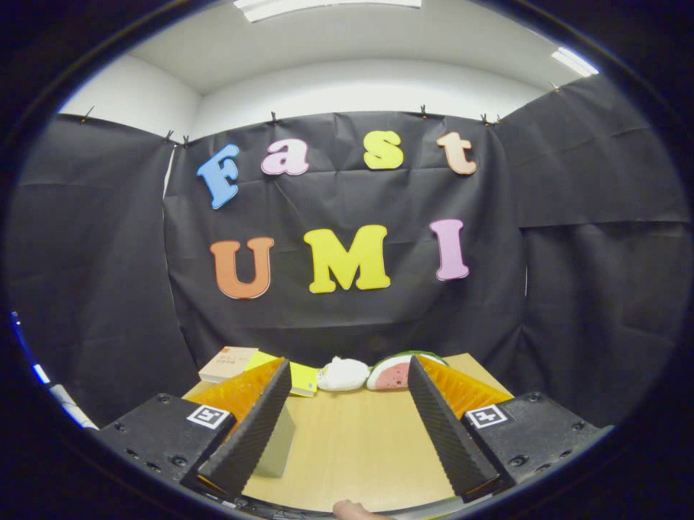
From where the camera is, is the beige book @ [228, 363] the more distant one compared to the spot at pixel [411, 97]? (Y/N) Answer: N
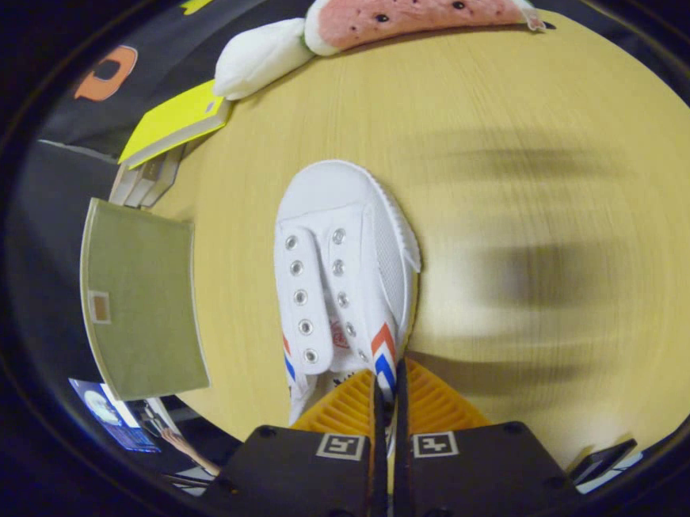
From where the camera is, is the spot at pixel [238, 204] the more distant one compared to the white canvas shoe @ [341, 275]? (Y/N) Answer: Y
